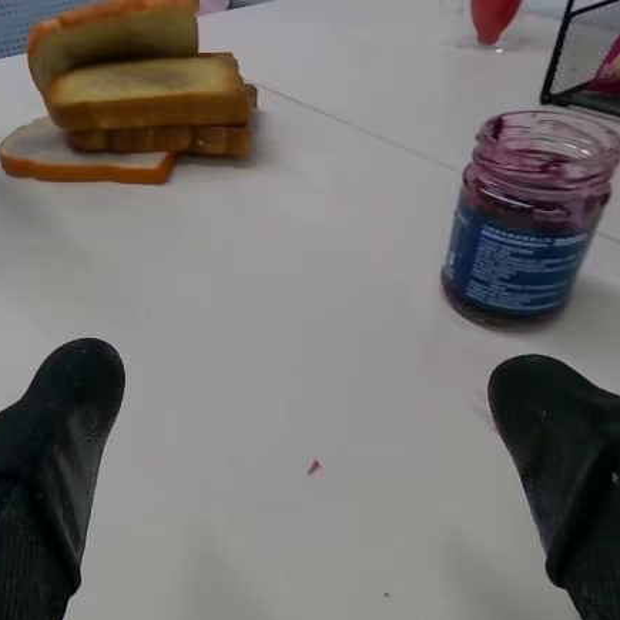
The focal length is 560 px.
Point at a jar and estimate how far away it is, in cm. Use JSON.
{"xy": [536, 178], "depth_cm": 21.4}
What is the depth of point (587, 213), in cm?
21.9
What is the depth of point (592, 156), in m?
0.208
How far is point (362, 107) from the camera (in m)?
0.470
